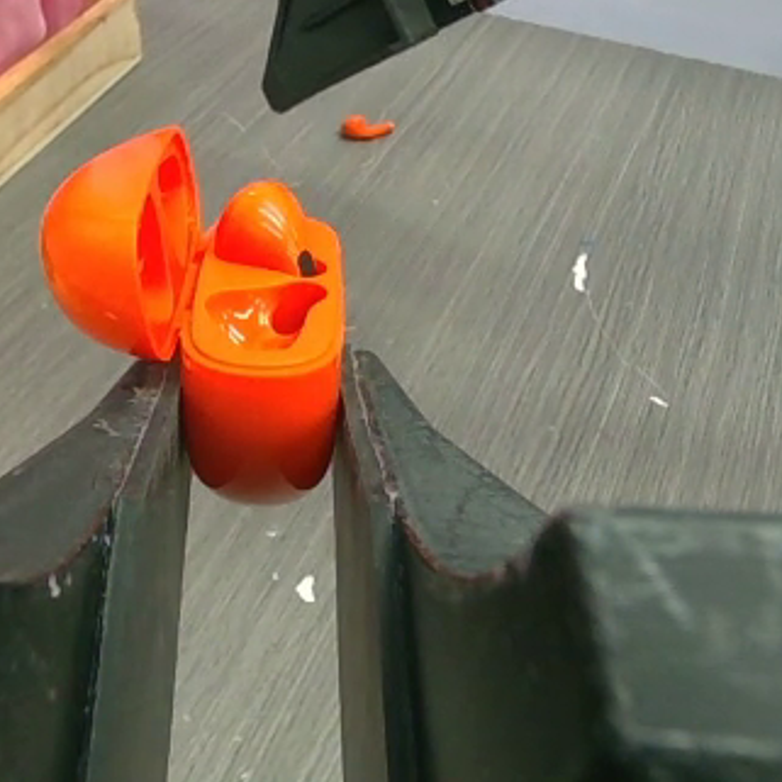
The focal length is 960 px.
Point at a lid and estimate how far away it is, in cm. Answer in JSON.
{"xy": [118, 227], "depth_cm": 11.4}
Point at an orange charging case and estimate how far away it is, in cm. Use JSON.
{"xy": [244, 298], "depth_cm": 12.9}
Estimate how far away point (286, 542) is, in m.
0.368
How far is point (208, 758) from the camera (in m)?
0.304
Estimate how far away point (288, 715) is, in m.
0.315
